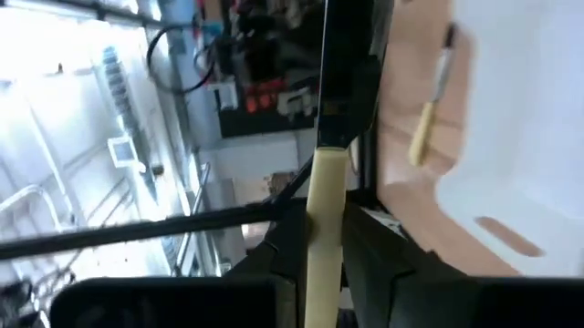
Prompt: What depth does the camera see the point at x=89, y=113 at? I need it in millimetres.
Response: The point at x=89, y=113 sits 3413 millimetres from the camera.

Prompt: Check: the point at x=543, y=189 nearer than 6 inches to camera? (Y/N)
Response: N

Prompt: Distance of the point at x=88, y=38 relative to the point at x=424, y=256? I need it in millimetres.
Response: The real-world distance between the point at x=424, y=256 and the point at x=88, y=38 is approximately 4198 millimetres.

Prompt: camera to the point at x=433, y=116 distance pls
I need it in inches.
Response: From the lens, the point at x=433, y=116 is about 17 inches away.

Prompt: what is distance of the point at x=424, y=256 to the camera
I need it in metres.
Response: The camera is separated from the point at x=424, y=256 by 0.07 metres.

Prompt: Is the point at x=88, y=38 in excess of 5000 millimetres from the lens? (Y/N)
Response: N

